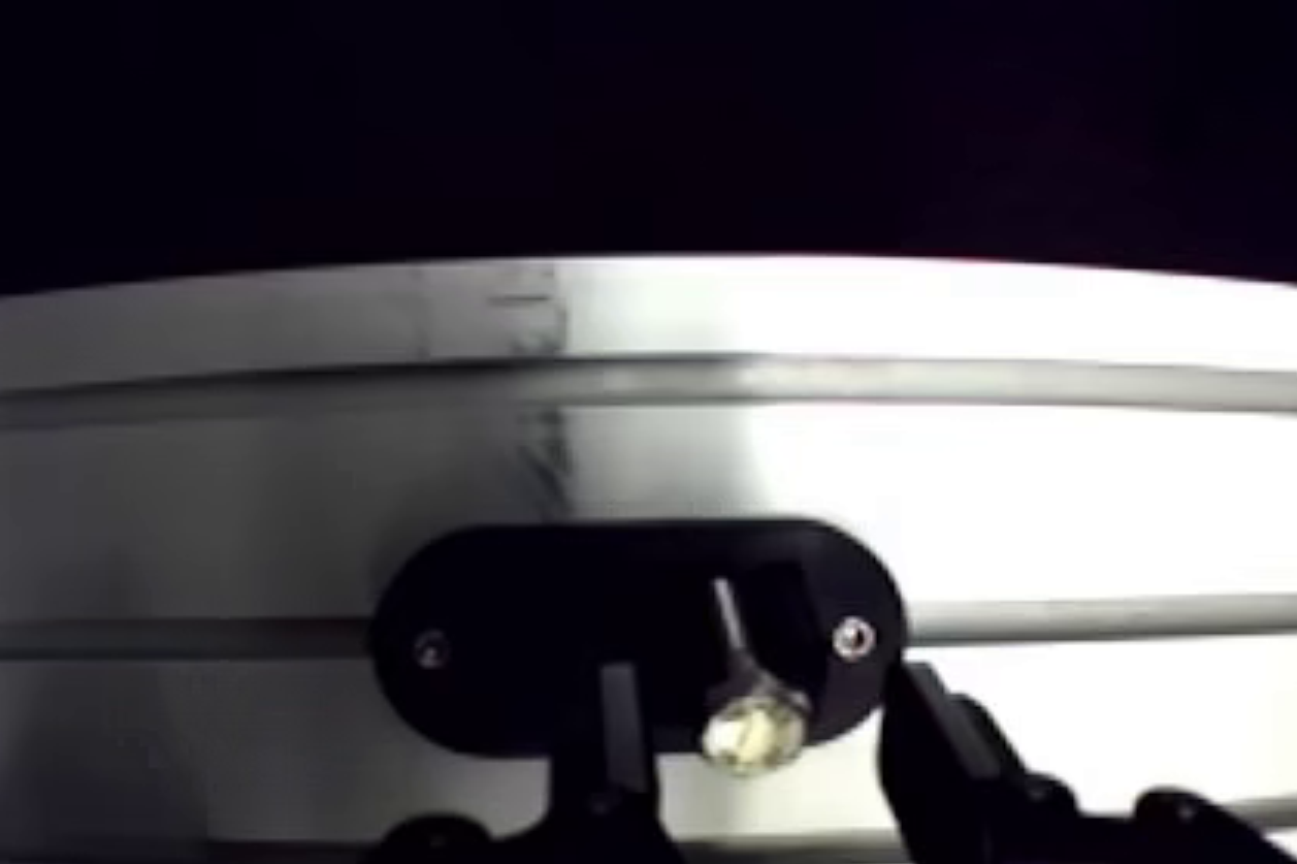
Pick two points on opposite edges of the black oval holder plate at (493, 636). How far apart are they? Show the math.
Real size ≈ 10.6 cm
Opposite edges: (366, 648), (908, 626)
Apparent size = √((908 - 366)² + (648 - 626)²) = 542 px
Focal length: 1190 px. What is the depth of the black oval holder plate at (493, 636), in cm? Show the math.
Distance = focal length · real size / apparent size = 1190 · 10.6 / 542 = 23.3 cm
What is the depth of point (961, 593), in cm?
23.4
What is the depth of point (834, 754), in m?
0.242
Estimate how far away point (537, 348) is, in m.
0.225
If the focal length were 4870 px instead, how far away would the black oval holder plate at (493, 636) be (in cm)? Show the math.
Distance = focal length · real size / apparent size = 4870 · 10.6 / 542 = 95.2 cm
